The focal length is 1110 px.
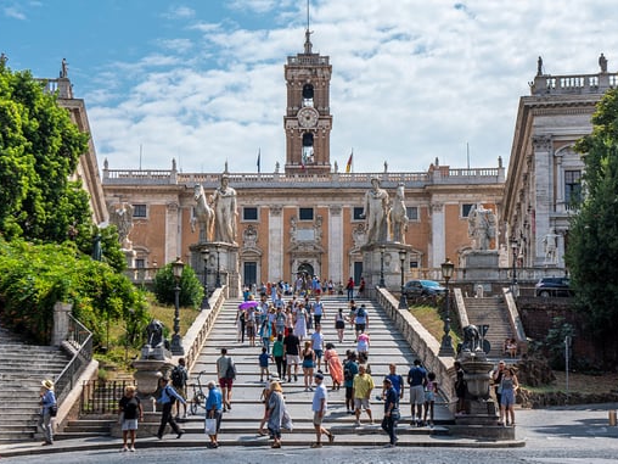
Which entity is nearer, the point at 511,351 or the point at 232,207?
the point at 511,351

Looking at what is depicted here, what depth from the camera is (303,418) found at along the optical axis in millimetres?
23938

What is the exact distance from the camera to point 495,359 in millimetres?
38583

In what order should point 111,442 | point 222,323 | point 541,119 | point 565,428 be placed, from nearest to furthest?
point 111,442 → point 565,428 → point 222,323 → point 541,119

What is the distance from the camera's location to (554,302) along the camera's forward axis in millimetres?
42328

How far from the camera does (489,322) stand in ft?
137

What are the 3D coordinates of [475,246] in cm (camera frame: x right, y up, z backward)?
(765, -67, -5117)

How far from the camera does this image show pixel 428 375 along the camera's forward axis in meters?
24.0

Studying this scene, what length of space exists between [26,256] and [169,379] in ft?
37.0

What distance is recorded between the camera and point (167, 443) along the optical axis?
21.9 meters

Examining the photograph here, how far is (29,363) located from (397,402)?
984 cm

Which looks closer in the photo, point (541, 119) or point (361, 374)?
point (361, 374)

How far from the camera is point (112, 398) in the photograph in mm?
24538

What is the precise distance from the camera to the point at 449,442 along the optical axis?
21949 millimetres

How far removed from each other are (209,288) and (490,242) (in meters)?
14.2

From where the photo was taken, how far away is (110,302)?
30650 mm

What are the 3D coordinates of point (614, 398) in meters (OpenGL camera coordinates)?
(9.49, -5.17, -34.45)

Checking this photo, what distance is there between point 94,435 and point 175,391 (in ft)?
6.22

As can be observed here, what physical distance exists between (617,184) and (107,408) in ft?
72.0

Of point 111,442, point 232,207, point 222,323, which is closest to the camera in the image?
point 111,442

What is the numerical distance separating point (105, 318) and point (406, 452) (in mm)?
12591

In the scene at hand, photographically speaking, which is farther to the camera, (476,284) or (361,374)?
(476,284)

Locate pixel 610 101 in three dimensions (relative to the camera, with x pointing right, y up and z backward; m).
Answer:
(11.73, 5.07, -43.26)
